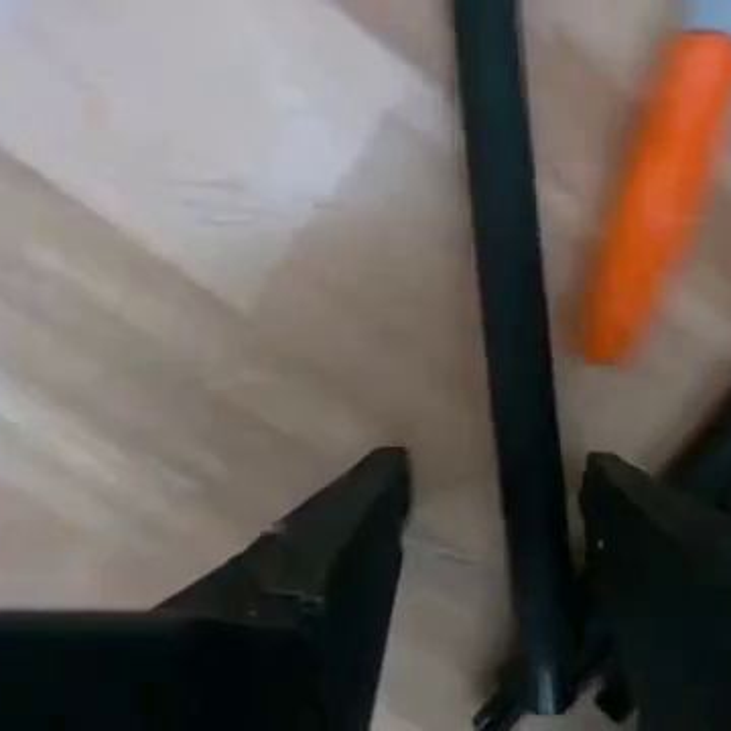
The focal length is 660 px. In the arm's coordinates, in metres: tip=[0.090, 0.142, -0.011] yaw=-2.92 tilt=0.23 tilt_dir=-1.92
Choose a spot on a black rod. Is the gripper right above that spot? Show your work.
Black rod: at (506, 348)
Where the gripper would land: (490, 480)
Gap right in the image ≈ 0.001 m
Gap up in the image ≈ 0.022 m
Image right, in the arm's axes = (cos(yaw), sin(yaw)) = (cos(-2.92), sin(-2.92)) = (-0.976, -0.220)
Image up, in the arm's axes = (-sin(yaw), cos(yaw)) = (0.220, -0.976)
Move = gap right · image right + gap up · image up = 0.001 · (-0.976, -0.220) + 0.022 · (0.220, -0.976) = (0.004, -0.022) m
Target = tip + move = (0.090, 0.142) + (0.004, -0.022) = (0.094, 0.120) m
Distance to move = √(0.004² + (-0.022)²) = 0.022 m
Lined up (within 0.02 m)? 0.022 ≥ 0.02, so no
